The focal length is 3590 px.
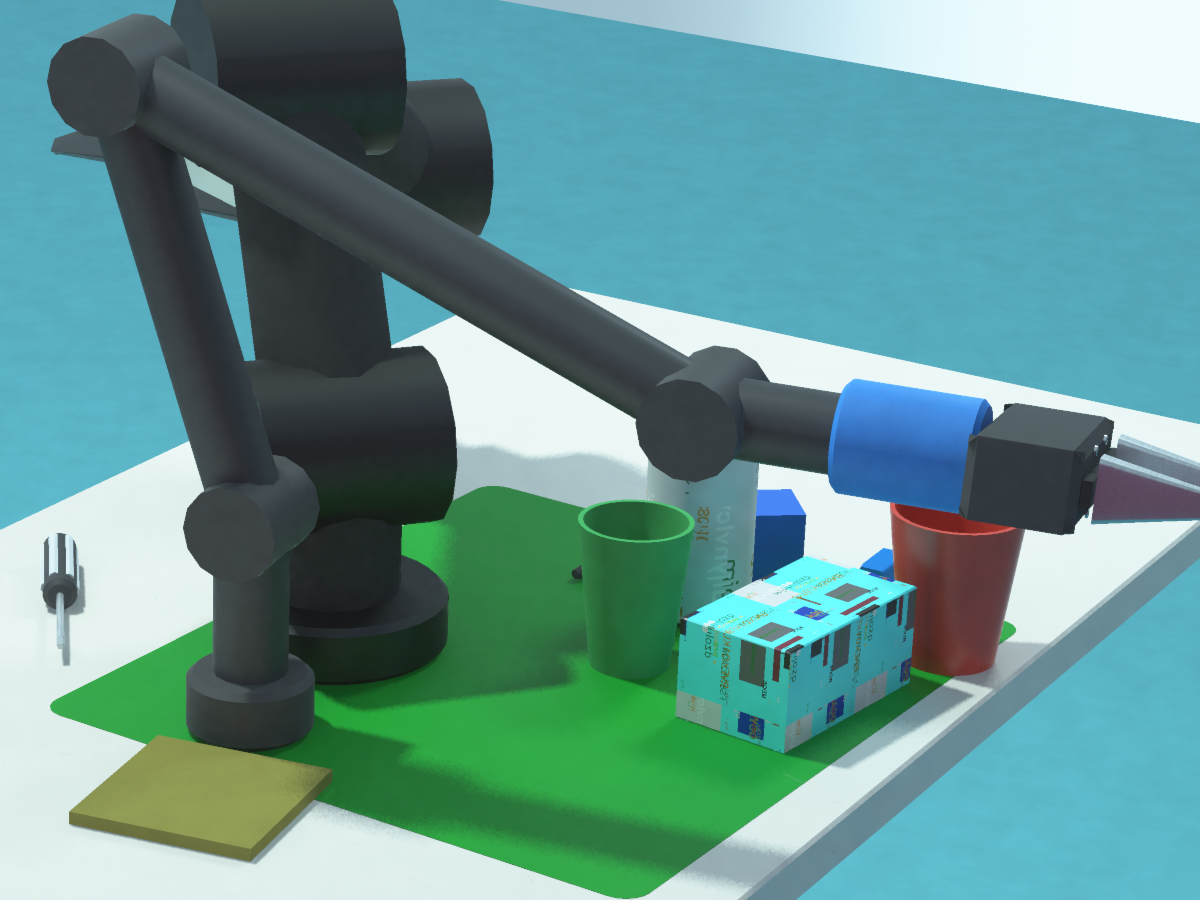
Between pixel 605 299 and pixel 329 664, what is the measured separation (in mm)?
757

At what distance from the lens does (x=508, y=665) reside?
2.079 meters

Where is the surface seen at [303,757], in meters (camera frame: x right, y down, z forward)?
(-0.161, 0.167, 1.952)

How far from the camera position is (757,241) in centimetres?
579.5

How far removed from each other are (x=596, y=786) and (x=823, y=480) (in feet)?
1.658

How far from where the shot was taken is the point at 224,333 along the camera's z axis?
74.98 inches

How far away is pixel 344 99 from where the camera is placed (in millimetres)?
2043

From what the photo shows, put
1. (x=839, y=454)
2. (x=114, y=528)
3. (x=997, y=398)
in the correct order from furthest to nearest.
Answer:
(x=997, y=398)
(x=114, y=528)
(x=839, y=454)

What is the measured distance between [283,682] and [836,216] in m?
4.062

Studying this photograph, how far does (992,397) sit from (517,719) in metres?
0.667

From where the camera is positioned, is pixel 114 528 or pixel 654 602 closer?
pixel 654 602

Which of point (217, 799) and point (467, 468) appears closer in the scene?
point (217, 799)

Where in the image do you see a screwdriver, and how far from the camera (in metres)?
(59,577), 2.120 metres

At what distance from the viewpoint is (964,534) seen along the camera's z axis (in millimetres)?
2049

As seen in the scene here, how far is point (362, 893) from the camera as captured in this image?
180.6 centimetres

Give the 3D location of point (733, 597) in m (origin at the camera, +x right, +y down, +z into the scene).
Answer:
(0.075, 0.083, 2.030)

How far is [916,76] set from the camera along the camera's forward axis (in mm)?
6858

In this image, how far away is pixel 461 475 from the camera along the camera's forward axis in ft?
7.770
